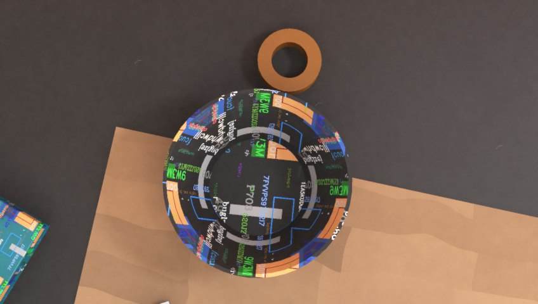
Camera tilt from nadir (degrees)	6
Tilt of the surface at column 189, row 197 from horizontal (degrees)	65
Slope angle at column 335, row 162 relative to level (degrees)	66
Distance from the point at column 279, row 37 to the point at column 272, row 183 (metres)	0.128
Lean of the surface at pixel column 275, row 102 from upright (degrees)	24
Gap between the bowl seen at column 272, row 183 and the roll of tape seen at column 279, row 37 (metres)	0.033
